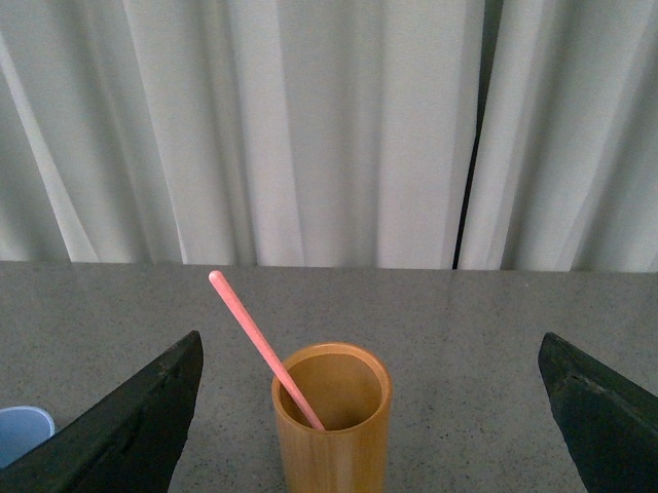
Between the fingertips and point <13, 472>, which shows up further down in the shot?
point <13, 472>

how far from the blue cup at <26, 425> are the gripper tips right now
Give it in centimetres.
31.7 cm

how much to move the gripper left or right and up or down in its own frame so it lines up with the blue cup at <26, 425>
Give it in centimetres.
left by 22.9 cm, down by 18.7 cm

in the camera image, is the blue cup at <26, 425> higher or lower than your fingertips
lower

